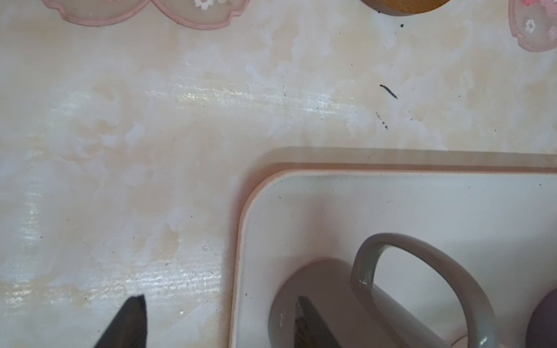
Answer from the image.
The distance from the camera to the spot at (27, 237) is 17.6 cm.
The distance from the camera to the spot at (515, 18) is 27.6 cm.
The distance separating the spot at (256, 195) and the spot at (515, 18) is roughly 22.9 cm.
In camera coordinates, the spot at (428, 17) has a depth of 24.7 cm.
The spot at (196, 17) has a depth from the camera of 18.3 cm.
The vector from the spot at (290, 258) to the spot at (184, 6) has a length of 16.0 cm.
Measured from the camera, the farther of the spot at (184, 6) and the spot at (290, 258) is the spot at (290, 258).
